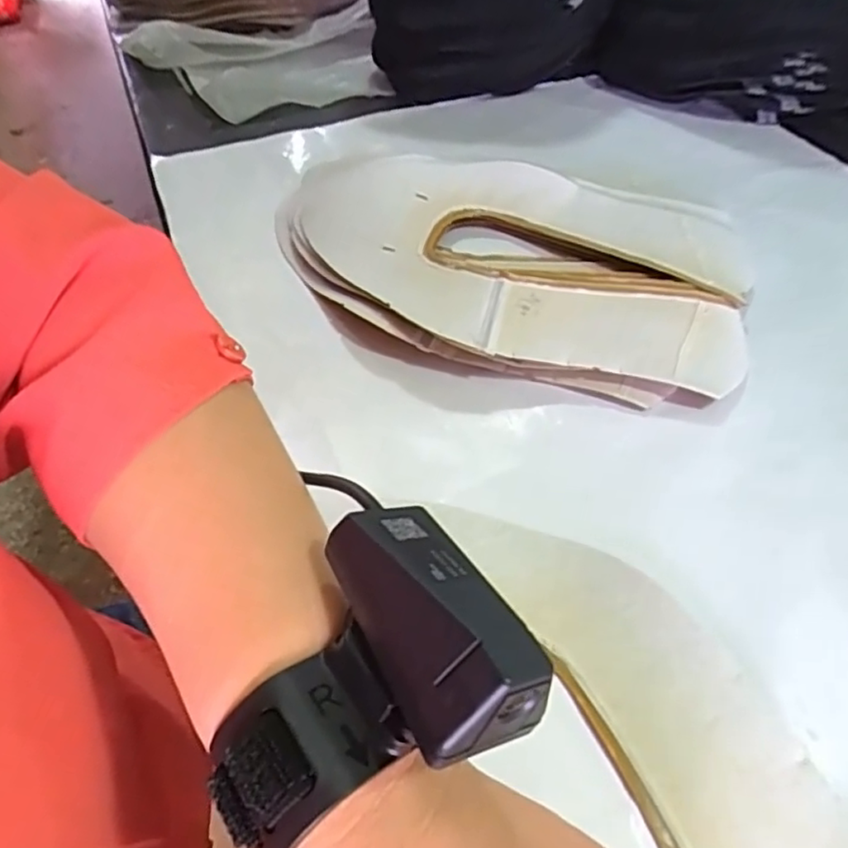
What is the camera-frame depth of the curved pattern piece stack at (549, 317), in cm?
40.1
